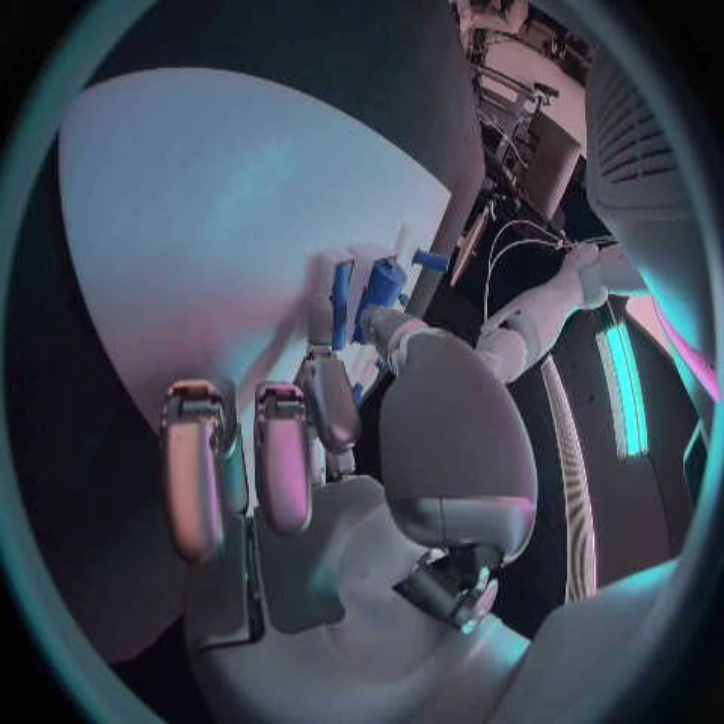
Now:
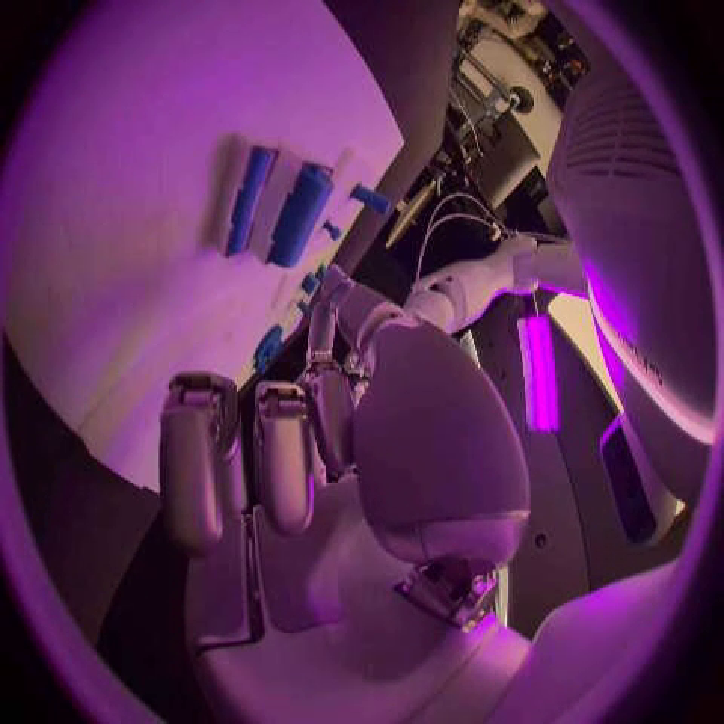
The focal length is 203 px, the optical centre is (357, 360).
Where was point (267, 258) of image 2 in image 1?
[352, 339]
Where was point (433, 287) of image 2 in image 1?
[503, 325]
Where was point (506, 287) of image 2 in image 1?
[576, 305]
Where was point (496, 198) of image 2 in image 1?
[551, 206]
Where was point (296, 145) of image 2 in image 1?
[364, 244]
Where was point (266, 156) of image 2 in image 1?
[345, 267]
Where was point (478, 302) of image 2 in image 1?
[551, 329]
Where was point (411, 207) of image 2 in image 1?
[469, 240]
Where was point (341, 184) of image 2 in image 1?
[404, 259]
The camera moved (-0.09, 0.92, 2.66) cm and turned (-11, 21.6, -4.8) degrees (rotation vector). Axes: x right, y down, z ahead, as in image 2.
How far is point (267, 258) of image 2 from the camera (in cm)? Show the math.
Same point in image 1: (352, 339)
Lens distortion: too large to triangulate
Depth: about 13.0 cm
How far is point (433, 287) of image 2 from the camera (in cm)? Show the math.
Same point in image 1: (503, 325)
Lens distortion: too large to triangulate
Depth: about 36.5 cm
